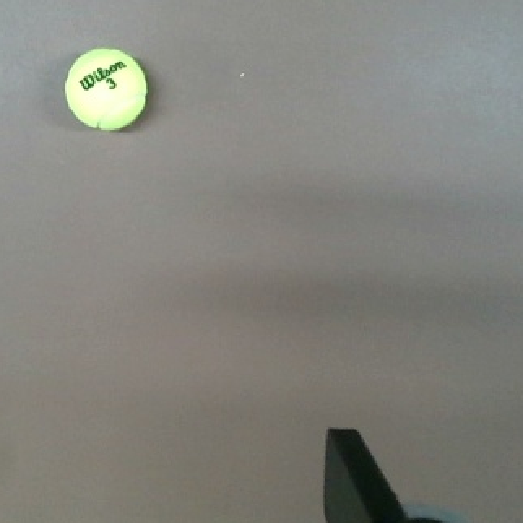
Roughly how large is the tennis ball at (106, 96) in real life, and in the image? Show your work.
Physical size: about 6.7 cm
Edges: (106, 49), (106, 130)
Size in the image = 130 - 49 = 81 px
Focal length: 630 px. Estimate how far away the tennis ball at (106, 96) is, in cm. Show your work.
Depth = focal length * physical size / size in the image = 630 * 6.7 / 81 = 52.1 cm
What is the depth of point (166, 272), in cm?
60.6
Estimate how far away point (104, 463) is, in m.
0.639
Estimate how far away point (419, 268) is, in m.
0.615
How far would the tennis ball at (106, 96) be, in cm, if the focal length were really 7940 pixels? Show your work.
Depth = focal length * physical size / size in the image = 7940 * 6.7 / 81 = 656.8 cm
